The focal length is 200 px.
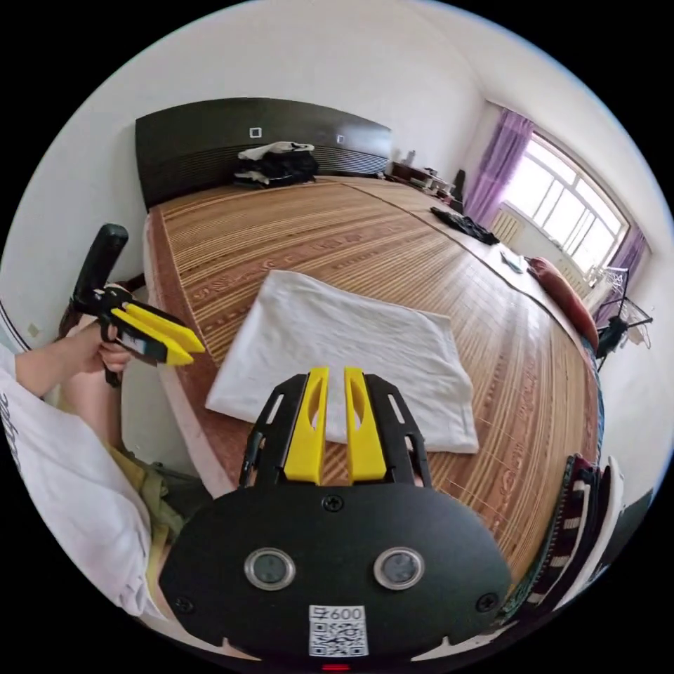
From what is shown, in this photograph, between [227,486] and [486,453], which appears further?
[486,453]

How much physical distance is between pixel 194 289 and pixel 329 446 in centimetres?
45.4

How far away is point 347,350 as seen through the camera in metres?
0.370

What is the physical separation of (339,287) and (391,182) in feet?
6.981

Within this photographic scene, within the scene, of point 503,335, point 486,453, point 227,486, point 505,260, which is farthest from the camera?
point 505,260

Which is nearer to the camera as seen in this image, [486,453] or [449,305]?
[486,453]

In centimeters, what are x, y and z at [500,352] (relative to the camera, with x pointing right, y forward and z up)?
(47.3, 45.6, -1.8)

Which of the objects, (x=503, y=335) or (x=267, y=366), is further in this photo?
(x=503, y=335)

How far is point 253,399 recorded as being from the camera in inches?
11.49

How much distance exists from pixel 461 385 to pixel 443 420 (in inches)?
4.00

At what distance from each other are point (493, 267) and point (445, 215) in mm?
537

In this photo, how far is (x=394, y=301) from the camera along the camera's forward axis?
49.0 centimetres

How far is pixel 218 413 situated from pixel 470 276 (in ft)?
3.027

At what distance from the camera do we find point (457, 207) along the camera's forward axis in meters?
3.155

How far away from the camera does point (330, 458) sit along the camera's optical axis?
0.268m

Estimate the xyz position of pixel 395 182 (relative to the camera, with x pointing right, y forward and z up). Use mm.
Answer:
(662, 1711, 1832)

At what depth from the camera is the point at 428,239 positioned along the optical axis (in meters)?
0.787

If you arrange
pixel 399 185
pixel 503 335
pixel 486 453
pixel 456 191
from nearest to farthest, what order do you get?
pixel 486 453 → pixel 503 335 → pixel 399 185 → pixel 456 191

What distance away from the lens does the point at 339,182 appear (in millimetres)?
1118

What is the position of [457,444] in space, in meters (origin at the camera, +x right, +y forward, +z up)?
(0.225, 0.301, -0.181)

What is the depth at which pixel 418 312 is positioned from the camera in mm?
480

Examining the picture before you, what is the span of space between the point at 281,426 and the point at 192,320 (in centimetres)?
39.8

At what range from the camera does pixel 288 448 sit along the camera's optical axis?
67 millimetres
